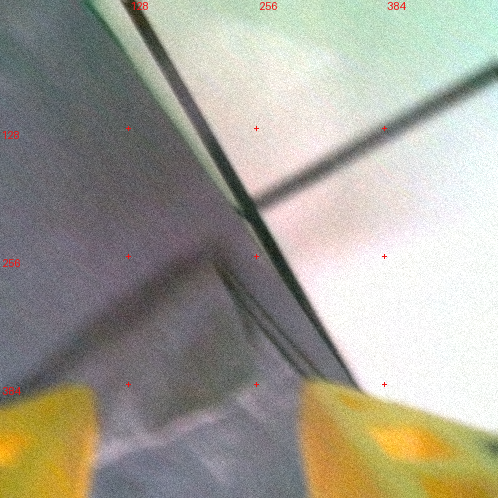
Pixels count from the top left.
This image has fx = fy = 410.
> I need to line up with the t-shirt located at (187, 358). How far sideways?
left by 0.1 in
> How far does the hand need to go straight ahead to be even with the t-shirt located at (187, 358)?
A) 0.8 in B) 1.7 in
B)
